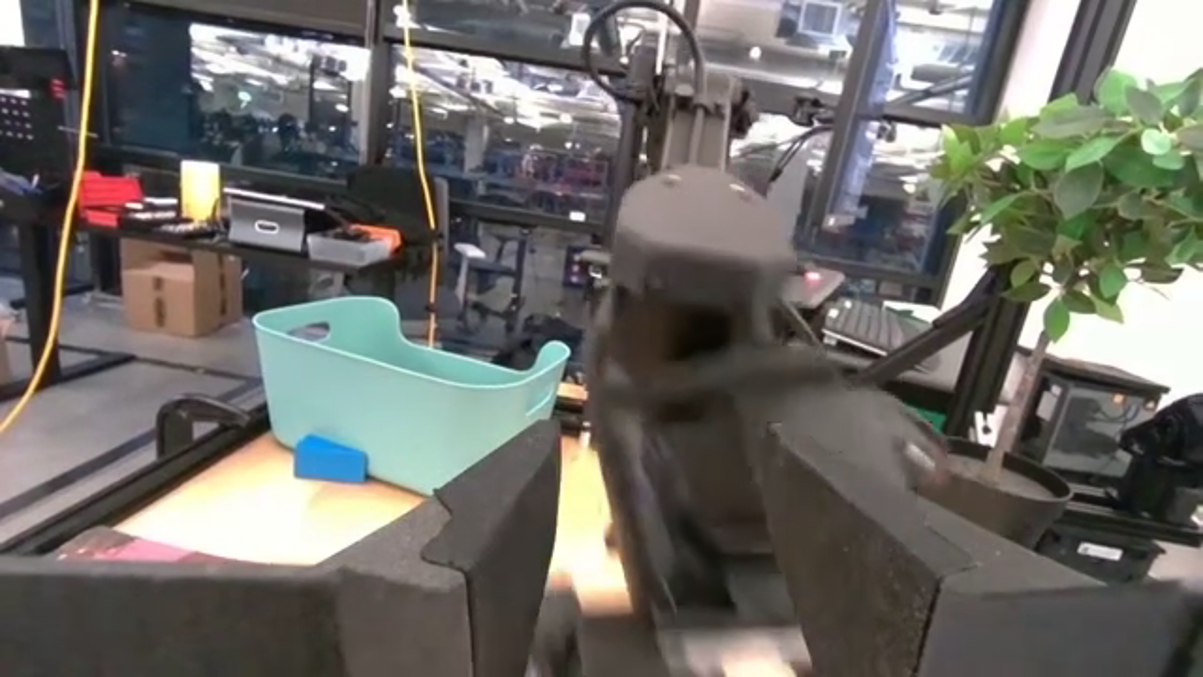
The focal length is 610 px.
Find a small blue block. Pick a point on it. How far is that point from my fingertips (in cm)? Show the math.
Where the fingertips would meet: at (663, 451), depth ≈ 11.0 cm
Small blue block: at (328, 461), depth ≈ 52.2 cm
Ahead = object depth - fingertip depth = 52.2 - 11.0 = 41.2 cm
Right of the fingertips ≈ -25.1 cm
Down from the fingertips ≈ 8.1 cm
Total distance = √(ahead² + right² + down²) = √(41.2² + (-25.1)² + 8.1²) = 48.9 cm
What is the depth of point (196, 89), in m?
3.325
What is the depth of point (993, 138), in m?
0.519
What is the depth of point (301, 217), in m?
1.803
